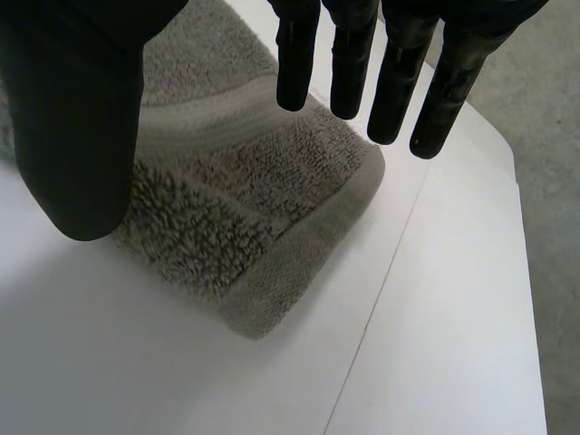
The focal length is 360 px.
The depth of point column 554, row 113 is 21.4 in.
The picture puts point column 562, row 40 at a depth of 19.6 in.
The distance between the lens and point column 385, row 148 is 11.6 in.
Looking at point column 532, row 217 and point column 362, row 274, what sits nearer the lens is point column 362, row 274.
